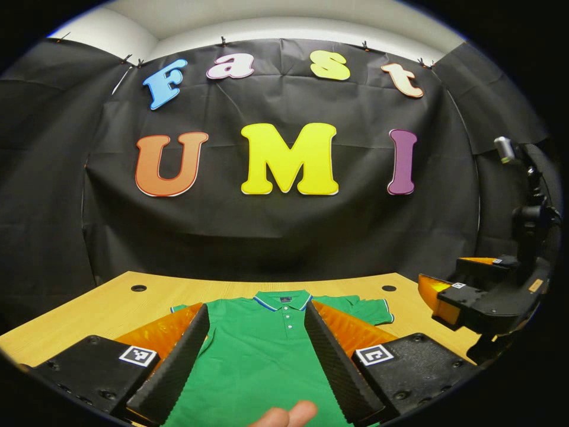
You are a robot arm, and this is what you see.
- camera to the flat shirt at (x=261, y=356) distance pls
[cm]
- 25.5 cm
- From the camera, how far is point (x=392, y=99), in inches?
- 23.4 in
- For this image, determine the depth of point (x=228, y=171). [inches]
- 25.7 in
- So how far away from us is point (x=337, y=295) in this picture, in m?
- 0.509 m
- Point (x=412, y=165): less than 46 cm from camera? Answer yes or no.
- no
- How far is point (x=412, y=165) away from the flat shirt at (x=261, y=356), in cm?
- 84.3 cm
